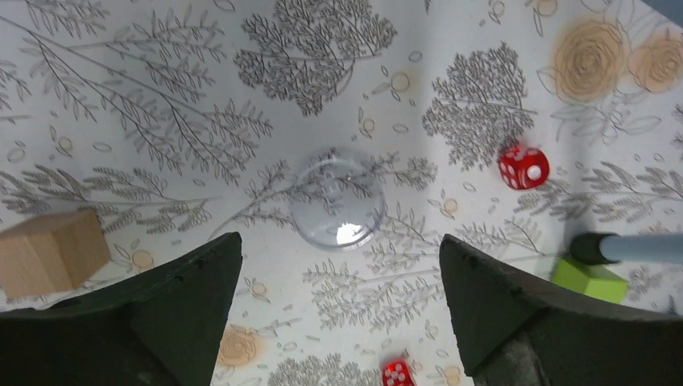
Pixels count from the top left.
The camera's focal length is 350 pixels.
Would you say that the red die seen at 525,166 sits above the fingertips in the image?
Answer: yes
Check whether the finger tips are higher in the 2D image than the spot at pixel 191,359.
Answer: yes
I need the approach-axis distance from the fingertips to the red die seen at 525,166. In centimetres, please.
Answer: 4.0
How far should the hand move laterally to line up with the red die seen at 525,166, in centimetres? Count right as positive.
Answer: 9.3
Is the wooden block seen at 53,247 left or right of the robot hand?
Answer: left
